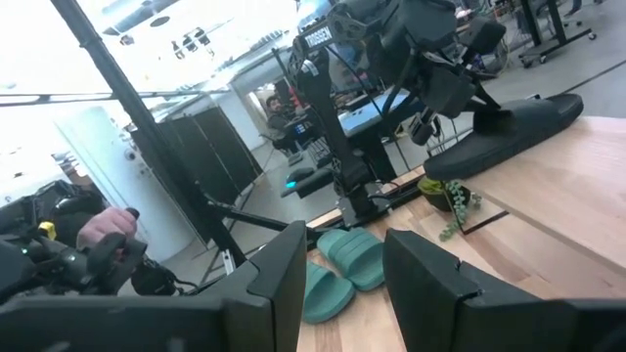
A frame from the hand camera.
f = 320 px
the black slide at (509,127) side relative to gripper (left/right) ... right
forward gripper travel left to the black slide at (509,127) ... 35.5 cm
